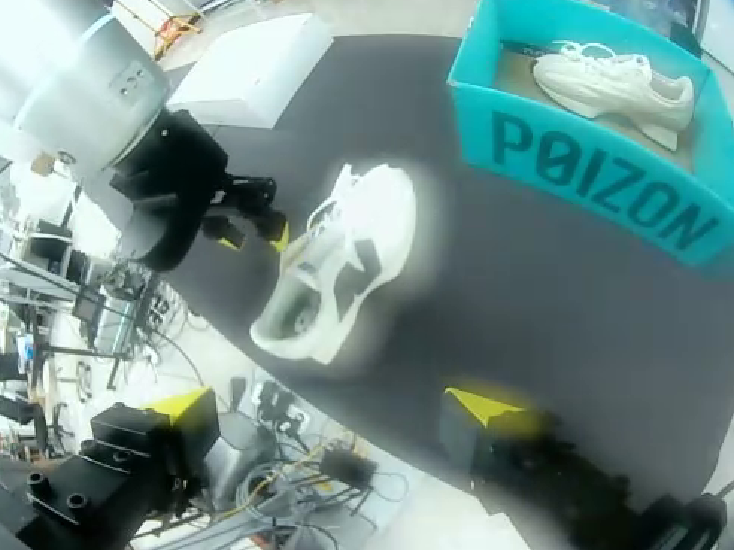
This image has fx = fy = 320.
Suppose a person claims the white shoebox is farther from the lens than the sneaker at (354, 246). Is that person right or wrong?
right
If a photographer sorted just the sneaker and the white shoebox into near and far layers, would the white shoebox go in the background or the foreground?
the background
